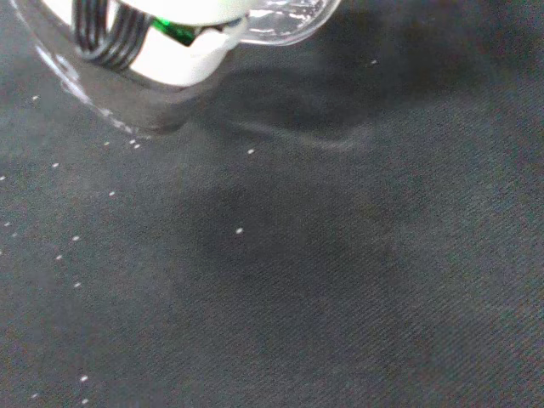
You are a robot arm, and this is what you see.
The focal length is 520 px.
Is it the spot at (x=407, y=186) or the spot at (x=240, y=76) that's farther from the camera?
the spot at (x=240, y=76)
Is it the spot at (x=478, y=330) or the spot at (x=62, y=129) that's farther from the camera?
the spot at (x=62, y=129)
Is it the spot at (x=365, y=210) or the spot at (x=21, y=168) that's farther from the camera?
the spot at (x=21, y=168)
